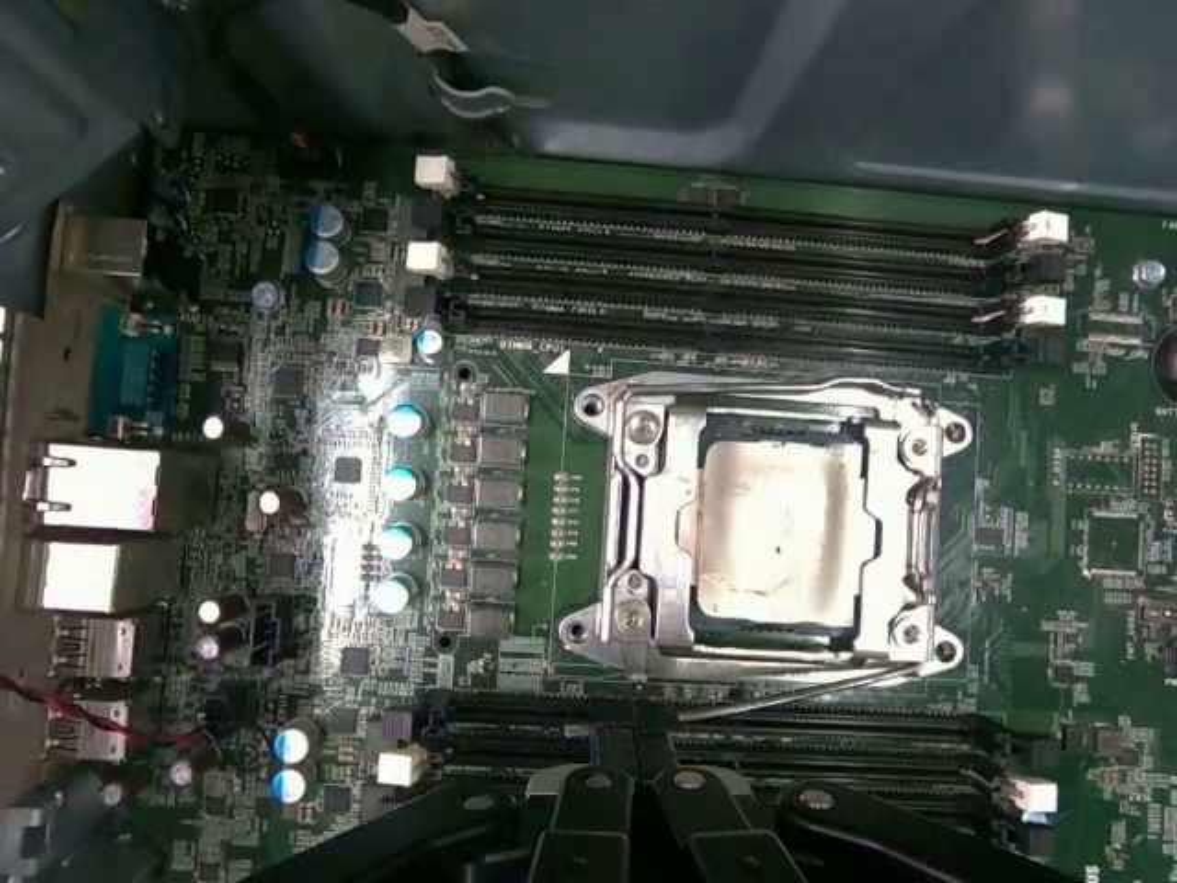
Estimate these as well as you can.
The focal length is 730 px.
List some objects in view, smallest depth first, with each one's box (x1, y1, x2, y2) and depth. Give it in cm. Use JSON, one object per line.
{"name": "cylindrical capacitor", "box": [166, 745, 221, 787], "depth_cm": 16.5}
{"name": "cylindrical capacitor", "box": [193, 624, 246, 662], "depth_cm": 16.5}
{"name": "cylindrical capacitor", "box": [200, 414, 254, 445], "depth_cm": 16.8}
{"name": "cylindrical capacitor", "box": [257, 486, 307, 517], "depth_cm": 16.8}
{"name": "cylindrical capacitor", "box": [197, 592, 250, 625], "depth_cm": 16.8}
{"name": "cylindrical capacitor", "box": [270, 763, 316, 806], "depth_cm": 16.9}
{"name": "cylindrical capacitor", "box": [274, 717, 320, 765], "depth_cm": 16.9}
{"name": "cylindrical capacitor", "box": [370, 574, 416, 614], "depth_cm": 17.2}
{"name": "cylindrical capacitor", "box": [377, 522, 421, 561], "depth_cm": 17.2}
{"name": "cylindrical capacitor", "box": [383, 465, 427, 502], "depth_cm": 17.3}
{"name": "cylindrical capacitor", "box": [388, 403, 430, 440], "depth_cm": 17.4}
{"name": "cylindrical capacitor", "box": [303, 239, 348, 287], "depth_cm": 17.4}
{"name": "cylindrical capacitor", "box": [309, 202, 349, 245], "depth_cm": 17.5}
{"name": "cylindrical capacitor", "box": [414, 322, 447, 364], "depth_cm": 17.5}
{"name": "cylindrical capacitor", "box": [250, 280, 283, 313], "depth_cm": 18.0}
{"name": "green motherboard", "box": [90, 134, 1177, 883], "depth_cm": 18.1}
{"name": "black memory slot", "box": [452, 226, 991, 291], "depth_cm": 18.4}
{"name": "black memory slot", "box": [454, 188, 988, 258], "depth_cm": 18.4}
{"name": "black memory slot", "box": [454, 241, 991, 298], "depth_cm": 18.5}
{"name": "black memory slot", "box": [447, 302, 1011, 373], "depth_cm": 18.5}

